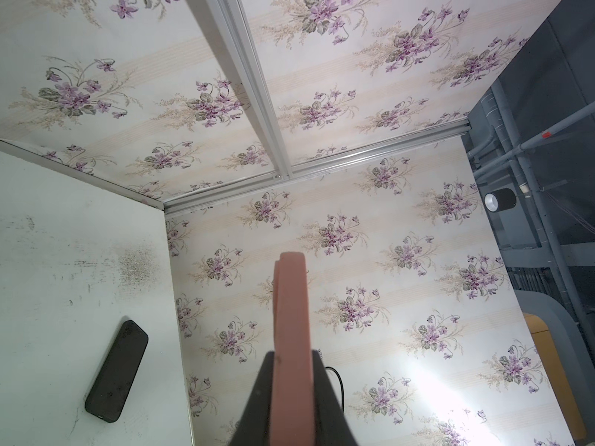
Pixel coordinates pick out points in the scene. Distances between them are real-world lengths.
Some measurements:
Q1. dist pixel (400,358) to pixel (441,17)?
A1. 75.1 centimeters

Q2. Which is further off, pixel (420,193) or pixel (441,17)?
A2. pixel (420,193)

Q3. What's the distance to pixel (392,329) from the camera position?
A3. 73.6 centimeters

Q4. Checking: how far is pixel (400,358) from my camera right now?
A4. 72.2 centimeters

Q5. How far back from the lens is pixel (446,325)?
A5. 72.7 centimeters

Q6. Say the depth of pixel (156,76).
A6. 38.5 centimeters

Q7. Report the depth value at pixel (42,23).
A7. 27.7 centimeters

